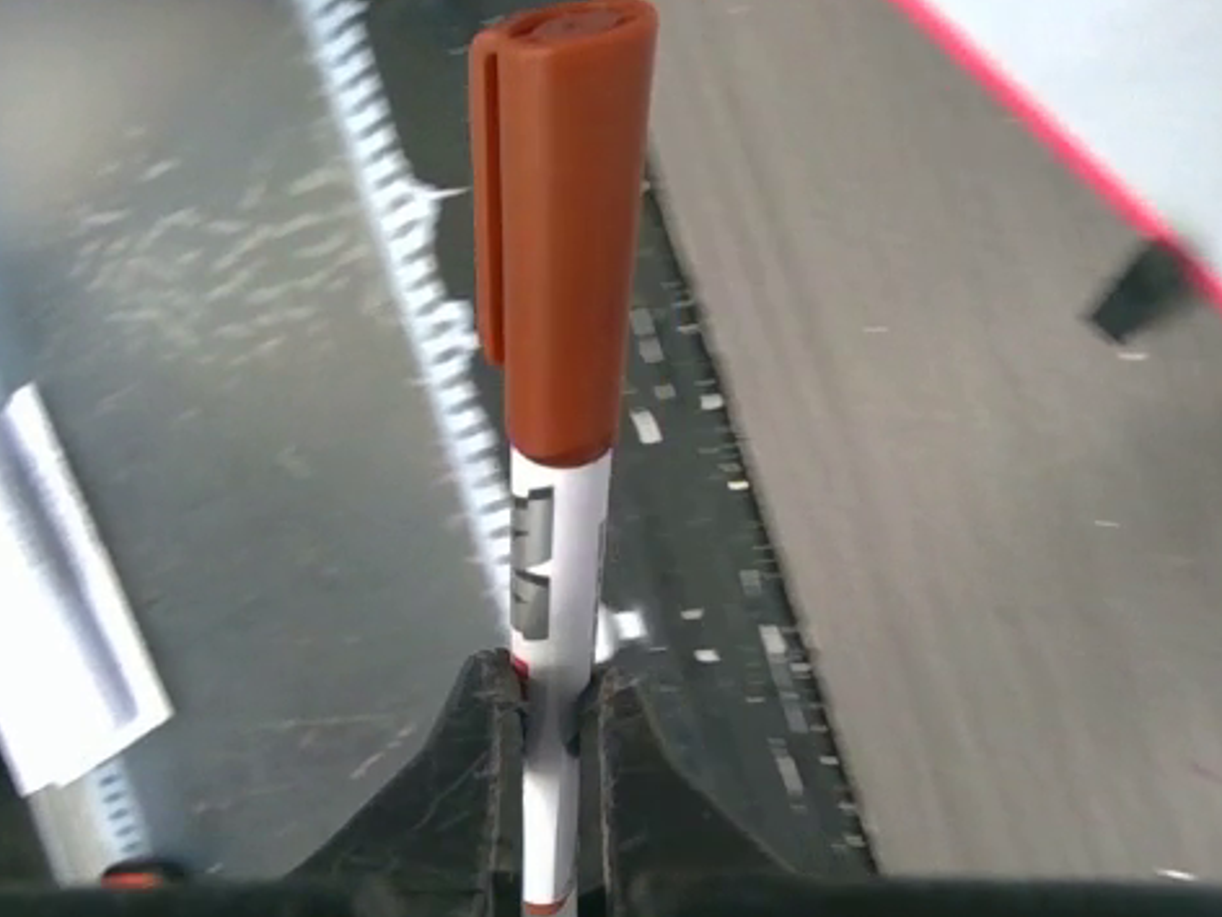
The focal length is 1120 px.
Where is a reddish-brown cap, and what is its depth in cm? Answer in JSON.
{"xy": [563, 60], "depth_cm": 7.8}
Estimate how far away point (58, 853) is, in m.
0.758
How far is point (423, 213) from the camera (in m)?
0.458
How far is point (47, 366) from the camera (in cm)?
64.0
